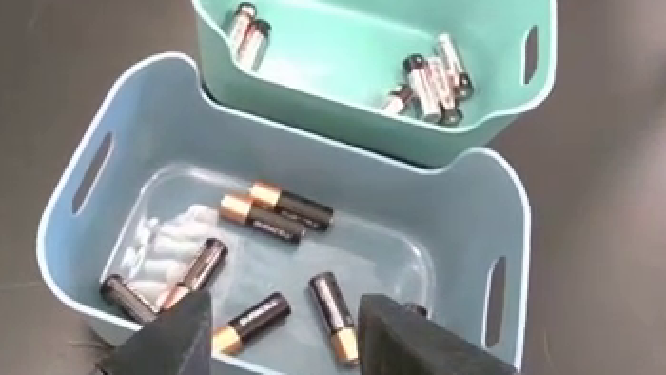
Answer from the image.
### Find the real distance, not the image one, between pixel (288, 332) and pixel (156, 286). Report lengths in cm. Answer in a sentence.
Taking depth into account, pixel (288, 332) and pixel (156, 286) are 7.1 cm apart.

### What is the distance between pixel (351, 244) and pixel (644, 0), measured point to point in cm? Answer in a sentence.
The Euclidean distance from pixel (351, 244) to pixel (644, 0) measures 35.7 cm.

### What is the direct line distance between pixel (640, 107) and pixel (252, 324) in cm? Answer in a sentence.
The distance from pixel (640, 107) to pixel (252, 324) is 33.4 cm.

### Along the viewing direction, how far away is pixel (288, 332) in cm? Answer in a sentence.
Pixel (288, 332) appears at a camera distance of 31.3 cm.

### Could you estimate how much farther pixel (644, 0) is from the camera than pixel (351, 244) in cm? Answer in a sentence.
Relative to the camera, pixel (644, 0) is deeper than pixel (351, 244) by 19.7 cm.

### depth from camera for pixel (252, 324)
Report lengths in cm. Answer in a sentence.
The camera's distance to pixel (252, 324) comes out to 29.9 cm.

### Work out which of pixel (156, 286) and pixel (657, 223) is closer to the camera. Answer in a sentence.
Between pixel (156, 286) and pixel (657, 223), the one closer to the camera is pixel (156, 286).

